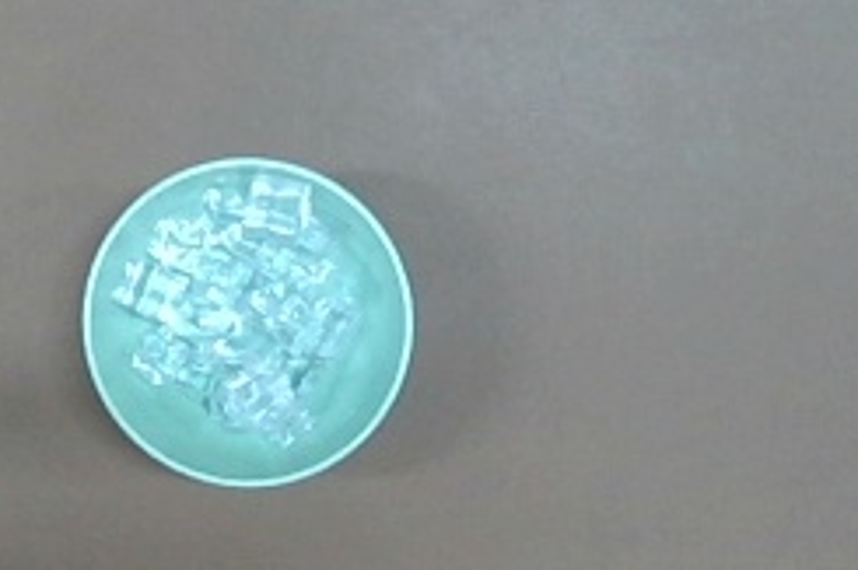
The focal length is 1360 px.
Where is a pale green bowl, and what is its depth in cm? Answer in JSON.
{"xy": [386, 330], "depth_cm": 55.8}
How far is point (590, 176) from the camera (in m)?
0.582
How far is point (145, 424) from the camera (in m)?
0.570
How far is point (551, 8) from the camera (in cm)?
57.3
